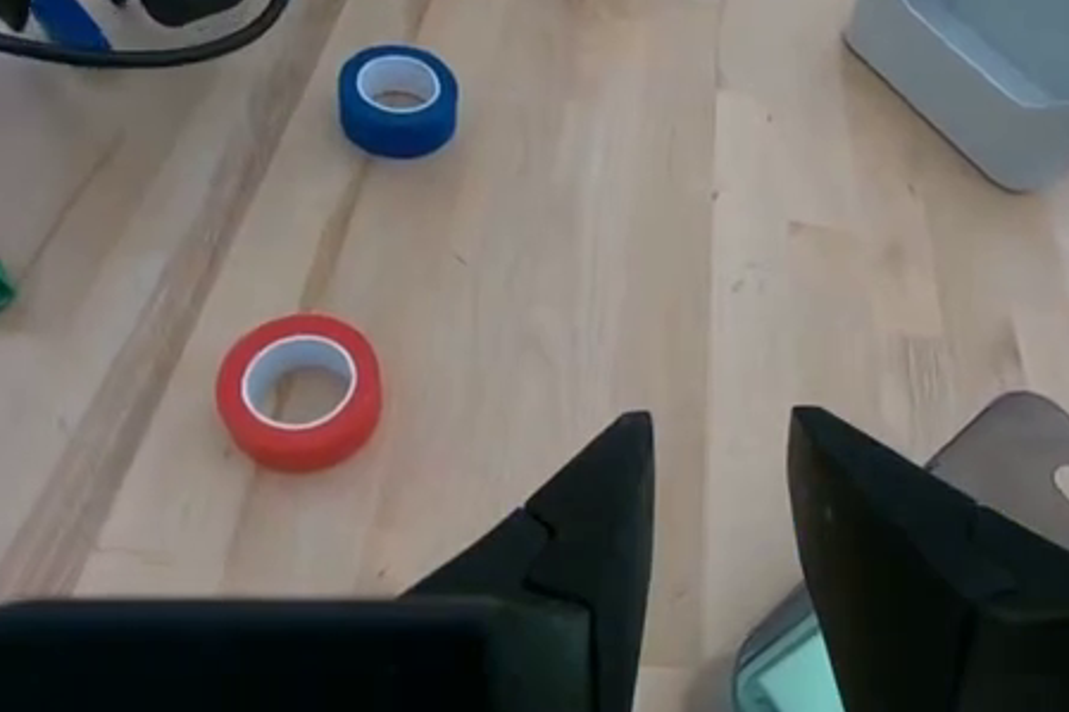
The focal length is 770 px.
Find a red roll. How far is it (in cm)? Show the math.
Position in the image: (303, 339)
Edges: (299, 315), (299, 472)
Span in pixels = 472 - 315 = 157 px
Real span ≈ 6.4 cm
Depth = focal length × real span / span in pixels = 770 × 6.4 / 157 = 31.4 cm
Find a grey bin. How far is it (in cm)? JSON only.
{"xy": [1017, 55], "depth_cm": 58.7}
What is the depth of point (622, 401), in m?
0.365
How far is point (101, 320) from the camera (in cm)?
32.5
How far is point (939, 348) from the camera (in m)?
0.430
